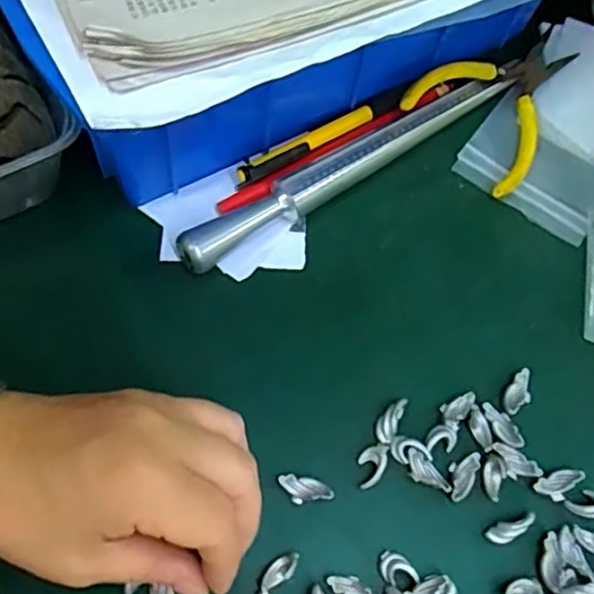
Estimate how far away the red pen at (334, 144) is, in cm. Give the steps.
Edge pixels: (215, 212), (452, 85)
Real size across the line of sight ≈ 14.6 cm
Apparent size = √((452 − 215)² + (212 − 85)²) = 269 px
Focal length ≈ 650 px
Distance from the camera = focal length × real size / apparent size = 650 × 14.6 / 269 = 35.3 cm
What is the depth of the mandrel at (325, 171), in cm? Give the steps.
Edge pixels: (181, 260), (510, 82)
Real size across the line of sight ≈ 20.2 cm
Apparent size = √((510 − 181)² + (260 − 82)²) = 374 px
Distance from the camera = focal length × real size / apparent size = 650 × 20.2 / 374 = 35.1 cm
